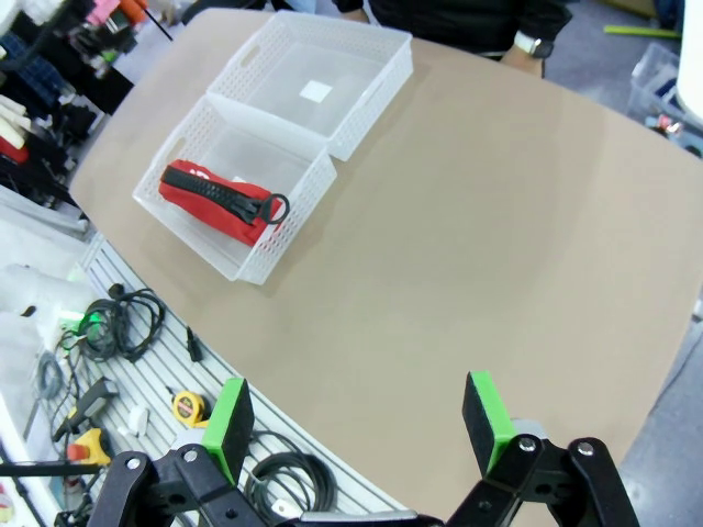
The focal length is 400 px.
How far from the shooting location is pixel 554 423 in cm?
38.6

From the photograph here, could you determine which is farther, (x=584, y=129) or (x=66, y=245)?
(x=66, y=245)

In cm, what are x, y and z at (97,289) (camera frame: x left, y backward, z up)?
(63.6, -85.9, -4.6)

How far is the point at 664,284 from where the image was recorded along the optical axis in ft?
1.247

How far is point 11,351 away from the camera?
898 millimetres

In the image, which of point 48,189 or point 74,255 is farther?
point 48,189

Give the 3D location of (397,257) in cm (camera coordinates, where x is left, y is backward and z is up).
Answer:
(-5.7, -49.9, 1.7)

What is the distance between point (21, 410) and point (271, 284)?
1020mm

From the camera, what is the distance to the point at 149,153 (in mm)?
724

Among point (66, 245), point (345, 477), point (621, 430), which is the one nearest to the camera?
point (621, 430)

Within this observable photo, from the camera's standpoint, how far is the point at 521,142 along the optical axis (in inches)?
19.22

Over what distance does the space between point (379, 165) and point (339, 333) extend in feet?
0.776

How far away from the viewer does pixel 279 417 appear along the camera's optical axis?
62.7cm

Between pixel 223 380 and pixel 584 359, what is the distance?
580 millimetres

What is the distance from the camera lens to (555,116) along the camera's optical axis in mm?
482

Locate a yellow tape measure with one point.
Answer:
(188,407)

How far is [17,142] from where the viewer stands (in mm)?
1475

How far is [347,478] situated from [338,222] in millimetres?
389
